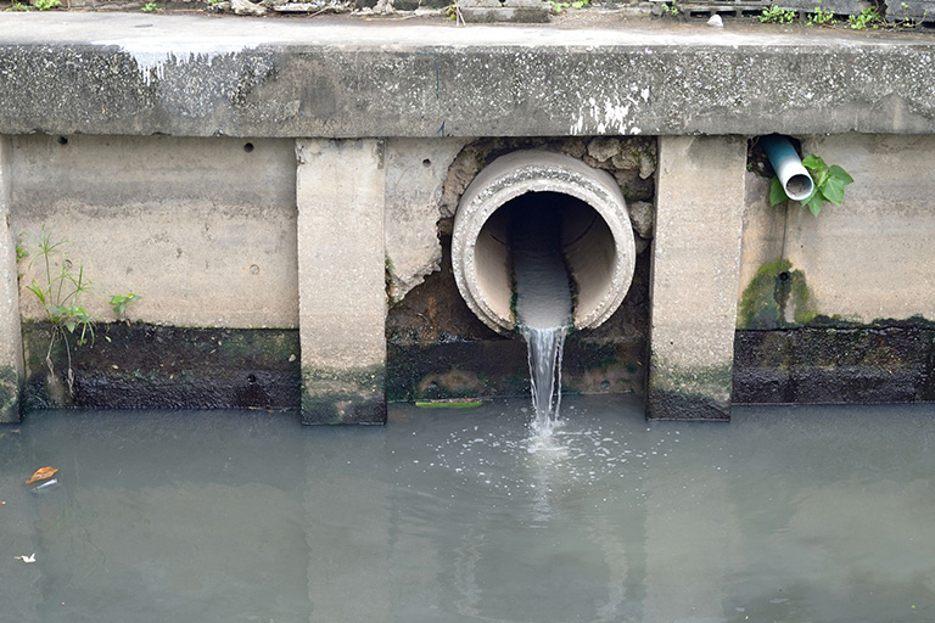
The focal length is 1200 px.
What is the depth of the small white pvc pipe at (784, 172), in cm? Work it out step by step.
Endpoints: (770, 134), (805, 201)
Real size ≈ 37.1 cm
Apparent size = sqrt((805 - 770)^2 + (201 - 134)^2) = 76 px
Distance from the camera = focal length * real size / apparent size = 1200 * 37.1 / 76 = 585.8 cm
